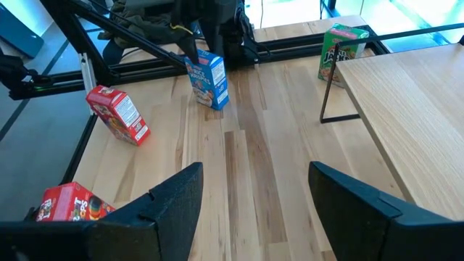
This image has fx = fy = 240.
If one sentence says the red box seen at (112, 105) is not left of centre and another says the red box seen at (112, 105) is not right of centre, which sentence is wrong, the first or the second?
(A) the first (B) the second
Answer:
(A) the first
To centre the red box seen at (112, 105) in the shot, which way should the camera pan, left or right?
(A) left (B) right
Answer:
(A) left
